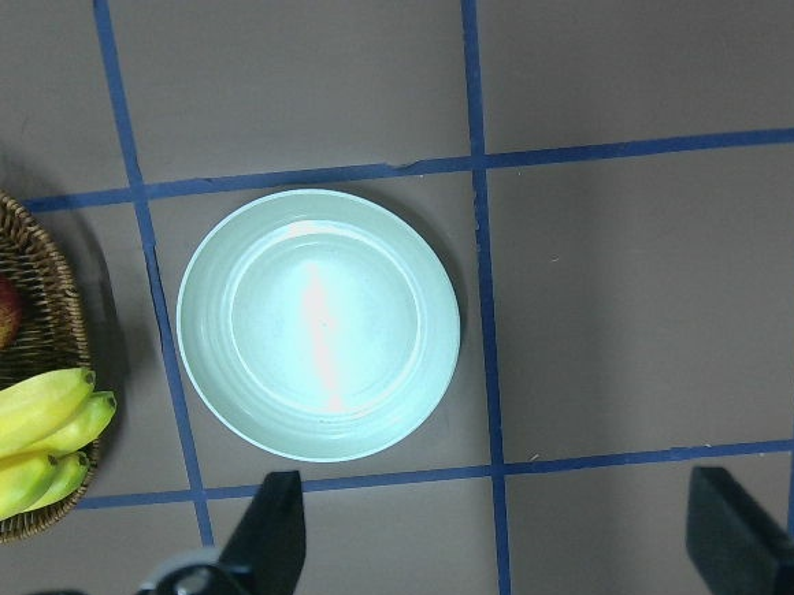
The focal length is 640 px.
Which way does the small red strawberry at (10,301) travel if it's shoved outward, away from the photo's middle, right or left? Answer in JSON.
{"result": "left"}

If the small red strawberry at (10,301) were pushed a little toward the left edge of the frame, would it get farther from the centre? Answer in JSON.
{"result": "yes"}

